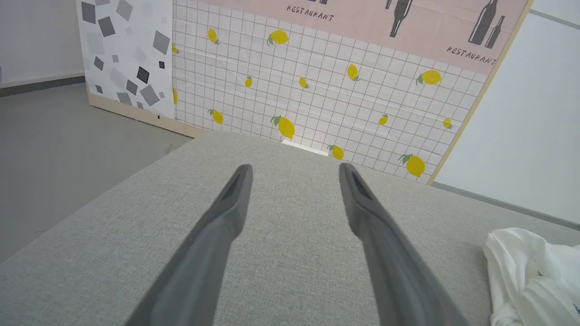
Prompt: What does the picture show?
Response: Two dark gripper fingers over a plain grey surface, with a lemon-patterned grid backdrop behind it and a crumpled white item at the right.

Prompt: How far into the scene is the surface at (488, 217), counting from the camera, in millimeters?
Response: 396 millimeters

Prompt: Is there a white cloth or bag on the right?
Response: Yes, a crumpled white one.

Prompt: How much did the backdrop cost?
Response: Can't tell from the photo.

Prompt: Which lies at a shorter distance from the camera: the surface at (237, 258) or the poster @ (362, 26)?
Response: The surface at (237, 258)

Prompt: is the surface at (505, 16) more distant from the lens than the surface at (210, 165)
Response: Yes

